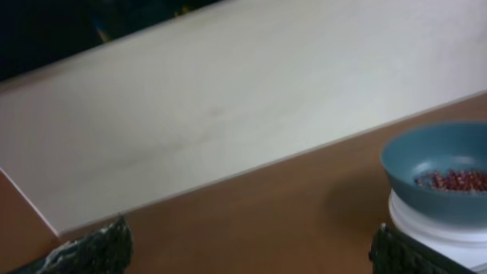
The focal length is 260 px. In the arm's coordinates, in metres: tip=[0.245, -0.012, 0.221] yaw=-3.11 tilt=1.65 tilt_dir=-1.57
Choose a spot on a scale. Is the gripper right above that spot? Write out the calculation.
Scale: pixel (477, 247)
Where the gripper would land: below the image
Gap right in the image ≈ 0.183 m
Gap up in the image ≈ 0.142 m
Image right, in the arm's axes = (cos(yaw), sin(yaw)) = (cos(-3.11), sin(-3.11)) = (-1.000, -0.032)
Image up, in the arm's axes = (-sin(yaw), cos(yaw)) = (0.032, -1.000)
Move = gap right × image right + gap up × image up = 0.183 × (-1.000, -0.032) + 0.142 × (0.032, -1.000) = (-0.178, -0.148) m
Goal = tip + move = (0.245, -0.012) + (-0.178, -0.148) = (0.067, -0.160) m
Distance to move = √((-0.178)² + (-0.148)²) = 0.231 m
Lined up (within 0.02 m)? 0.231 ≥ 0.02, so no
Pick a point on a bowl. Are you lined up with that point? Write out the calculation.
Bowl: pixel (452, 145)
Where the gripper would land: below the image
Gap right in the image ≈ 0.247 m
Gap up in the image ≈ 0.270 m
Image right, in the arm's axes = (cos(yaw), sin(yaw)) = (cos(-3.11), sin(-3.11)) = (-1.000, -0.032)
Image up, in the arm's axes = (-sin(yaw), cos(yaw)) = (0.032, -1.000)
Move = gap right × image right + gap up × image up = 0.247 × (-1.000, -0.032) + 0.270 × (0.032, -1.000) = (-0.238, -0.278) m
Goal = tip + move = (0.245, -0.012) + (-0.238, -0.278) = (0.007, -0.290) m
Distance to move = √((-0.238)² + (-0.278)²) = 0.366 m
Lined up (within 0.02 m)? 0.366 ≥ 0.02, so no
